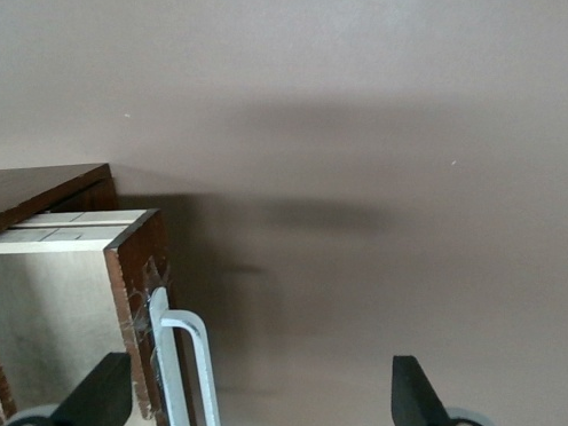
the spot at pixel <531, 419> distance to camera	52.8 centimetres
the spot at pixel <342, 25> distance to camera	40.1 centimetres
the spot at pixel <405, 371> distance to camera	13.3 centimetres
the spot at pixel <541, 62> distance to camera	38.9 centimetres
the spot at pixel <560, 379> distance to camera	50.3 centimetres
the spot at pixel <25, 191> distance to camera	39.4 centimetres
